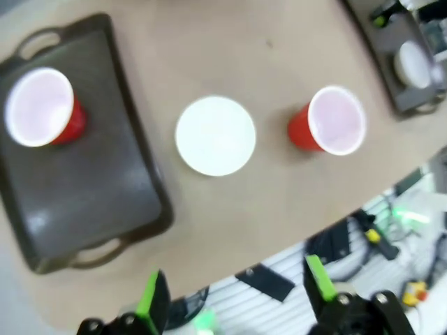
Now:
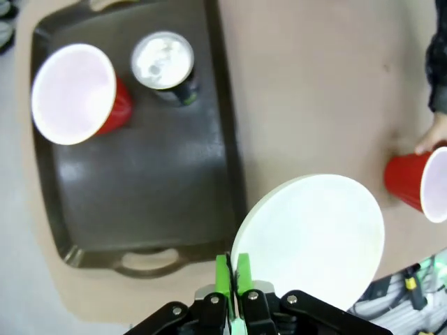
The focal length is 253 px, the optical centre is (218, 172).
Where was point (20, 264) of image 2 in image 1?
[2, 289]
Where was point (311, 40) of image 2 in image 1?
[192, 39]
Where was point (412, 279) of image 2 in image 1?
[372, 231]
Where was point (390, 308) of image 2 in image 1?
[362, 265]
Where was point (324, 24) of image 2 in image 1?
[202, 23]
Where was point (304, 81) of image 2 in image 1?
[192, 73]
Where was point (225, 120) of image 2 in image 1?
[132, 120]
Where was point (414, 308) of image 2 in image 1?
[389, 260]
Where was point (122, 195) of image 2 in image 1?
[66, 200]
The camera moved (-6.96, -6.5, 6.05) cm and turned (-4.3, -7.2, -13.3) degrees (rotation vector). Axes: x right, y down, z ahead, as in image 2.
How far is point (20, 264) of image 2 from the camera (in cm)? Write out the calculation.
Match in image 1: (2, 289)
Lens distortion: too large to triangulate
Depth by eye: about 35.5 cm
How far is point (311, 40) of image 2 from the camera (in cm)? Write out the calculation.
Match in image 1: (192, 39)
Lens distortion: too large to triangulate
Depth by eye: about 30.3 cm
